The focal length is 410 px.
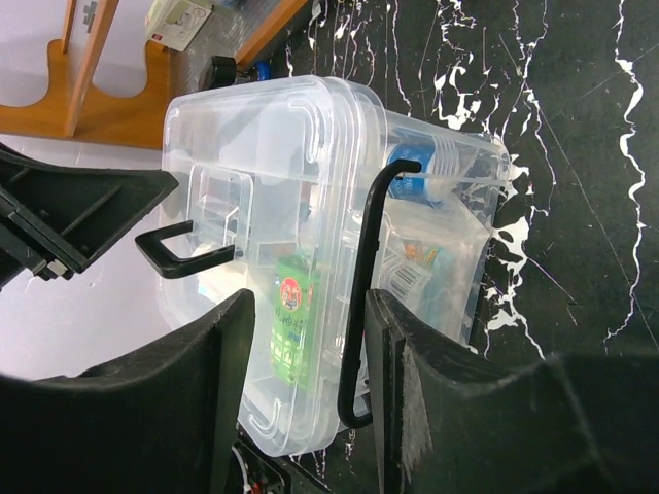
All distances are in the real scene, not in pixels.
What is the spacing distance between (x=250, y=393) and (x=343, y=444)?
0.623 ft

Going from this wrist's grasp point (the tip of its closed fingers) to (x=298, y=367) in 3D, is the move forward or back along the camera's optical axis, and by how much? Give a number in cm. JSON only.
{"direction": "forward", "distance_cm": 2.3}

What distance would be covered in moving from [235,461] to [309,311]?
415mm

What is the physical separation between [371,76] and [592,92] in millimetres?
164

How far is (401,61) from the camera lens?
29.1 cm

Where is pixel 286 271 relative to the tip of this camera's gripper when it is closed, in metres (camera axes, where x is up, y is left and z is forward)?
(0.008, 0.011, 0.026)

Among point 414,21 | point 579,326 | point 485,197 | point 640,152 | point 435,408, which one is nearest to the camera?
point 435,408

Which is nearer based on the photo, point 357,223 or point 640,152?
point 357,223

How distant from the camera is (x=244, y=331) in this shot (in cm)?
13.0

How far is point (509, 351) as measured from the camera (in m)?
0.235

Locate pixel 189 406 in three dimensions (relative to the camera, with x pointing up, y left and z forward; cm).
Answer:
(-2.9, 2.6, 7.6)

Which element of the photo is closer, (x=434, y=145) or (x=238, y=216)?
(x=434, y=145)

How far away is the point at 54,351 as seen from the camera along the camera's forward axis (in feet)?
2.051

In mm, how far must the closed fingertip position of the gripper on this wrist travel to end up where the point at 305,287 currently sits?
15

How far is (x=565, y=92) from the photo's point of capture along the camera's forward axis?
0.676 ft

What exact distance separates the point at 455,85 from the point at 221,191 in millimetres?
161

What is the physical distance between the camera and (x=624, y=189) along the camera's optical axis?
188 mm

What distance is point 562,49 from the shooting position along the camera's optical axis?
0.206 metres

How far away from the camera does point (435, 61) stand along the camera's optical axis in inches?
10.56

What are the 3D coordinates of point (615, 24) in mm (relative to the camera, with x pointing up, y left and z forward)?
(107, -134, 189)

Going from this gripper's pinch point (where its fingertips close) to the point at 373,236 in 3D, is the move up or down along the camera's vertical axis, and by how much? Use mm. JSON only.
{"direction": "up", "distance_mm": 21}

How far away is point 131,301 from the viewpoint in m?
0.691

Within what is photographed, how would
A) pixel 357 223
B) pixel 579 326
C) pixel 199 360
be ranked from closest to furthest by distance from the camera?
pixel 199 360, pixel 357 223, pixel 579 326

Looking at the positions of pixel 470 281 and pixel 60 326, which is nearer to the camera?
pixel 470 281

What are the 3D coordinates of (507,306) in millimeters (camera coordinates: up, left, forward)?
(-32, -103, 235)

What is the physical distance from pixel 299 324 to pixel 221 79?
337mm

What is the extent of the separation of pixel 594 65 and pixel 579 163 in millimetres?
47
